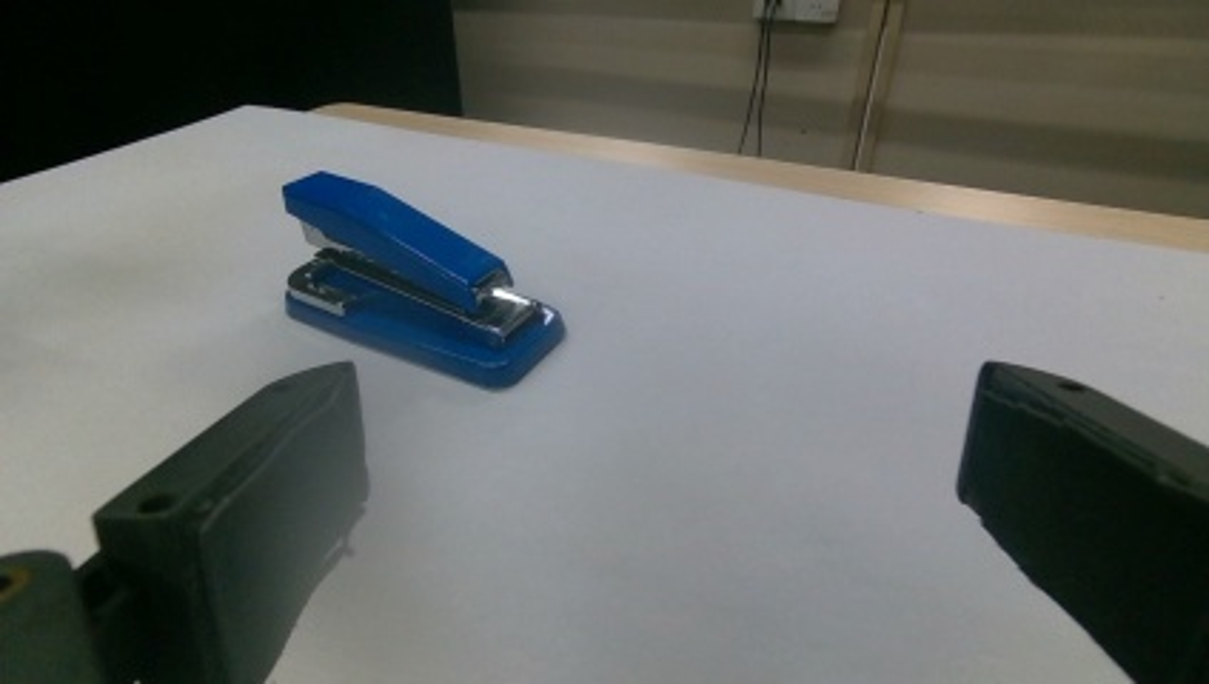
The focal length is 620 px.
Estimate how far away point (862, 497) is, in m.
0.19
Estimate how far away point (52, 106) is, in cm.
73.2
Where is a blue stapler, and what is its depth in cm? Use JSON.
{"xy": [400, 289], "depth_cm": 26.1}
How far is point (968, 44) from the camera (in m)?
1.21
